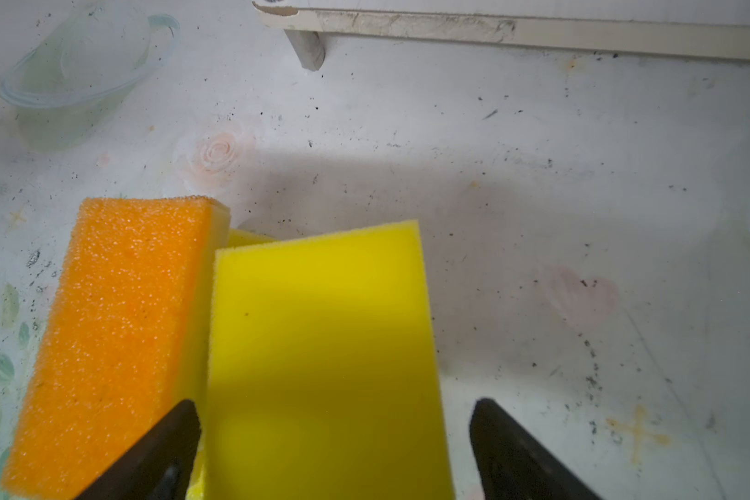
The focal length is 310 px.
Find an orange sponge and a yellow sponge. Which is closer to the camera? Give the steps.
Orange sponge: pixel (117, 311), depth: about 13.0 cm
Yellow sponge: pixel (322, 330), depth: about 9.3 cm
Compare the depths: 9.3 < 13.0
Answer: yellow sponge
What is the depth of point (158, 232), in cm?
13.4
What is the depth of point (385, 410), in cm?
8.4
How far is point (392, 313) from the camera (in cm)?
9.0
